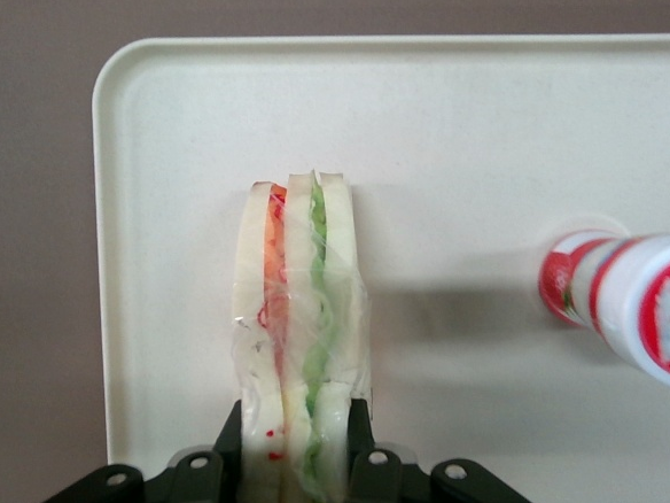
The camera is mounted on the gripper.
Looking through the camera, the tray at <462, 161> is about 0.232 m away.
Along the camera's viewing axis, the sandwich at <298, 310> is 0.132 m out.
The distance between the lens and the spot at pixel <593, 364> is 0.238 m.
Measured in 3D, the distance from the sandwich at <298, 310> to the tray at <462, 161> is 0.142 m.
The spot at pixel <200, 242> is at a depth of 0.242 m.
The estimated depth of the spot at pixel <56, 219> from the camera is 0.248 m.
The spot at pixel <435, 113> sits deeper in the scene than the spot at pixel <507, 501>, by 0.144 m.
